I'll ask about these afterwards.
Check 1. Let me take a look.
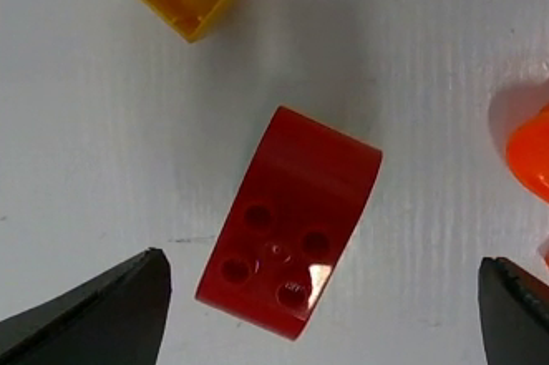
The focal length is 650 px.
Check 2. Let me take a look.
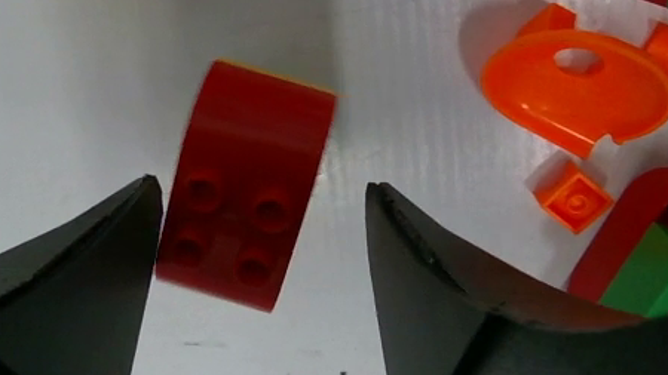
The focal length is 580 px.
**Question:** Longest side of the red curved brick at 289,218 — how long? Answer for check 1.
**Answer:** The overall length of the red curved brick at 289,218 works out to 0.057 m.

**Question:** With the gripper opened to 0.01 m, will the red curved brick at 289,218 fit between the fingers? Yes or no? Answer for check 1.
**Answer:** No

